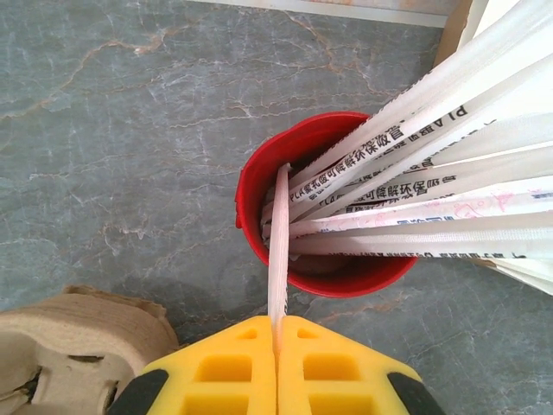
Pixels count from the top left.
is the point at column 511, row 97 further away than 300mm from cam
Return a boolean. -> False
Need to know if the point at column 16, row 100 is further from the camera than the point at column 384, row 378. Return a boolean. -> True
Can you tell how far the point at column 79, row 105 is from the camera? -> The camera is 300mm from the point at column 79, row 105.
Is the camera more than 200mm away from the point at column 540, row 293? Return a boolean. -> True
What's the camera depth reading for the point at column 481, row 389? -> The point at column 481, row 389 sits about 264mm away.
